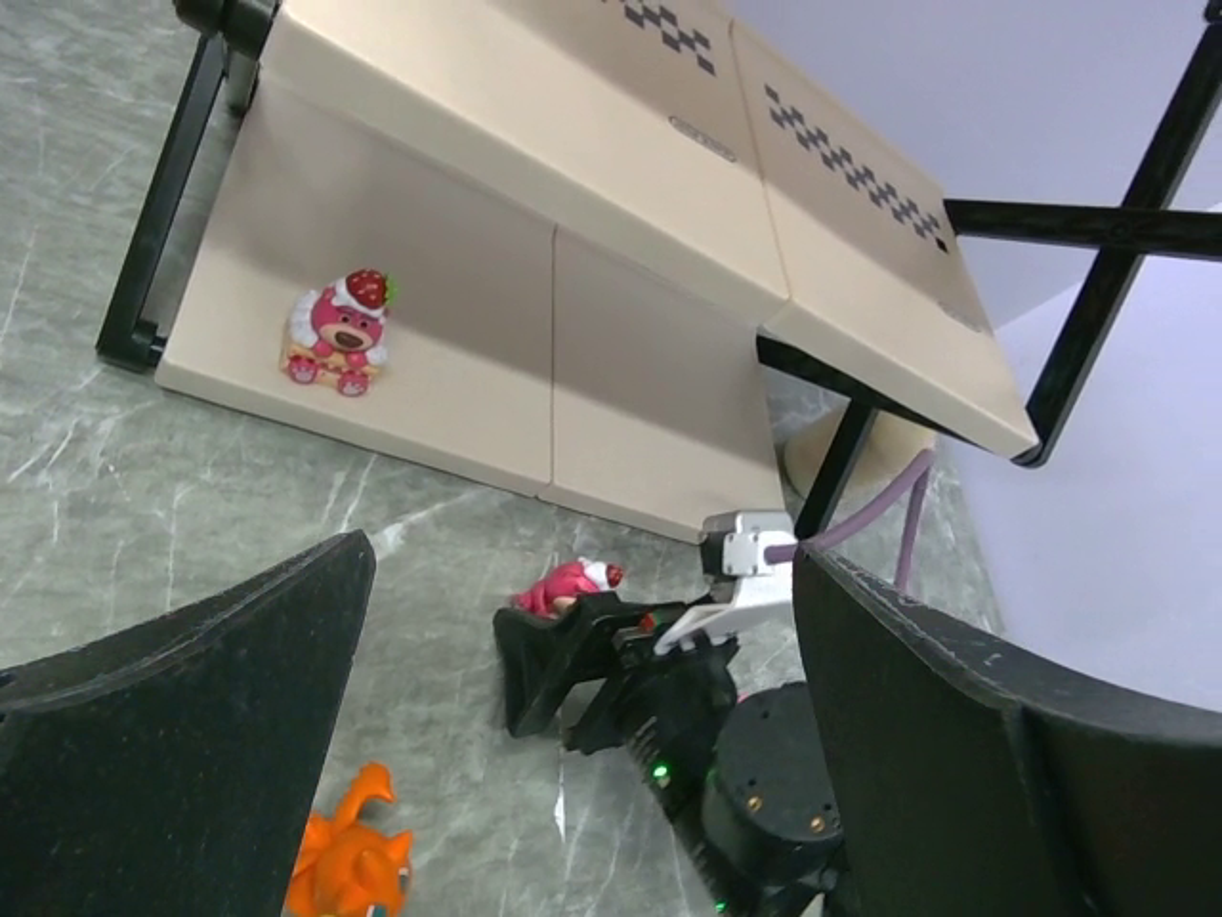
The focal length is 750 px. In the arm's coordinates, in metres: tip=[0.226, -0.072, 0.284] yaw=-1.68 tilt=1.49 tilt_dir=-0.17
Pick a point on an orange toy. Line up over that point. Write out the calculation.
Orange toy: at (354, 870)
Spot straight below the gripper: (230, 770)
Offset right in the image ≈ 0.045 m
Offset up in the image ≈ -0.040 m
Image right, in the arm's axes = (cos(yaw), sin(yaw)) = (cos(-1.68), sin(-1.68)) = (-0.109, -0.994)
Image up, in the arm's axes = (-sin(yaw), cos(yaw)) = (0.994, -0.109)
Move = offset right × image right + offset up × image up = 0.045 × (-0.109, -0.994) + (-0.040) × (0.994, -0.109) = (-0.045, -0.040) m
New position = tip + move = (0.226, -0.072) + (-0.045, -0.040) = (0.181, -0.112) m
Distance to move = √((-0.045)² + (-0.040)²) = 0.060 m
Already lined up (within 0.02 m)? 0.060 ≥ 0.02, so no
